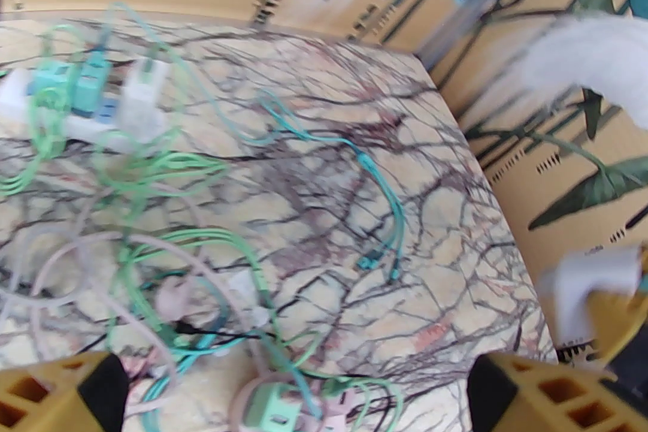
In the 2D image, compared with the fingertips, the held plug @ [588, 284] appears higher.
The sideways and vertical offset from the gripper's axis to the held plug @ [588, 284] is 15.7 centimetres right and 3.6 centimetres down.
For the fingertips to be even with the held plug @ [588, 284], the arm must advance 5.1 centimetres.
